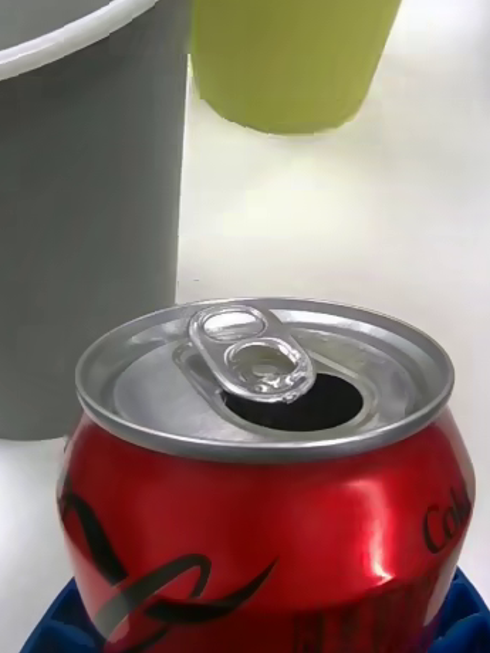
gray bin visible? yep
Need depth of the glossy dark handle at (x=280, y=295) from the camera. I don't see a glossy dark handle.
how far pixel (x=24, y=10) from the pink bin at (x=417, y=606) No pink bin in view, so I can't say.
